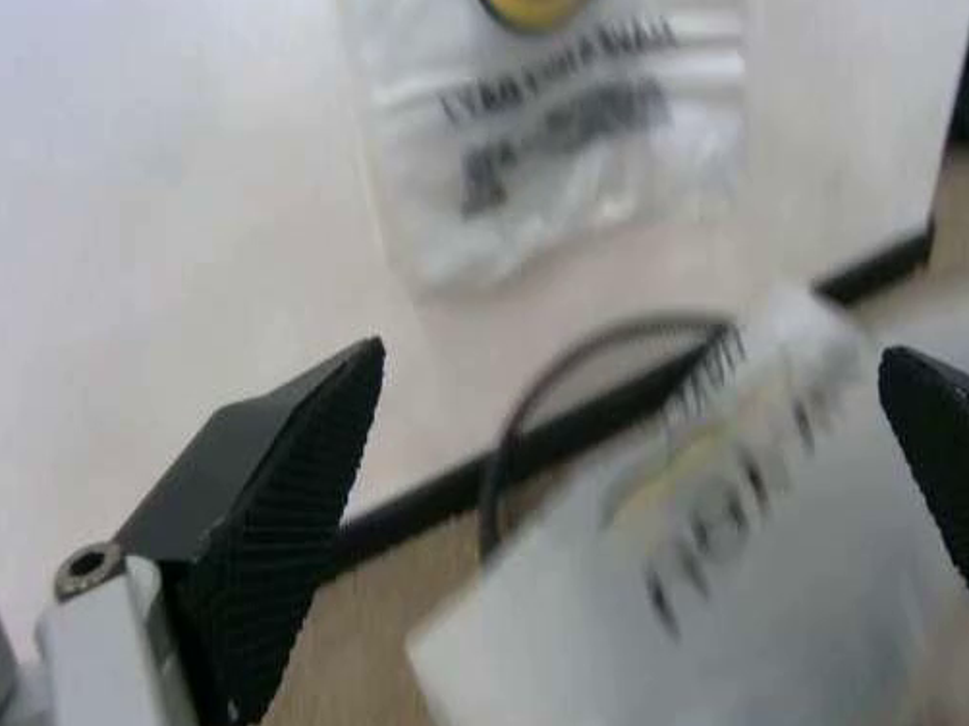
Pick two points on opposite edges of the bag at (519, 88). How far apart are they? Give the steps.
Real span ≈ 30.2 cm
Edges: (361, 88), (742, 88)
Span in pixels = 742 - 361 = 381 px
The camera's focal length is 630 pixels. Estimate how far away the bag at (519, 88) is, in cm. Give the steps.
Depth = focal length × real span / span in pixels = 630 × 30.2 / 381 = 49.9 cm
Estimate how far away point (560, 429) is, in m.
0.70
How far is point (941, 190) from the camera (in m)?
0.96
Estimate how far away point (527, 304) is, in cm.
60.5
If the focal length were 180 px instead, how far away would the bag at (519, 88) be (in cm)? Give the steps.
Depth = focal length × real span / span in pixels = 180 × 30.2 / 381 = 14.3 cm
